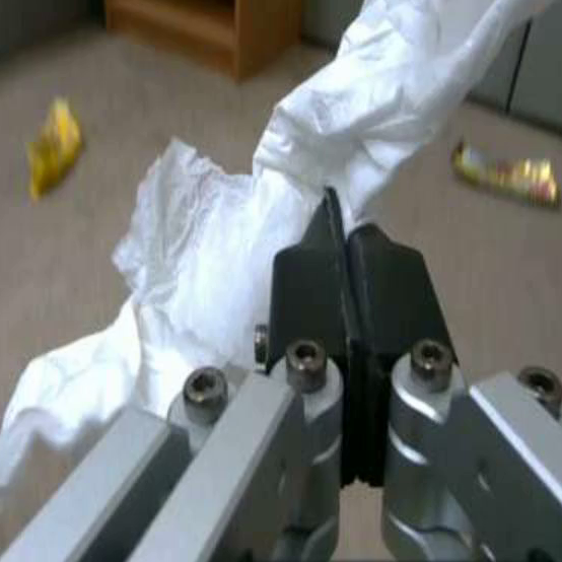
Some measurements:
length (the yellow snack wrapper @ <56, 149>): 140 mm
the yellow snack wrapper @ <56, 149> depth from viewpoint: 813 mm
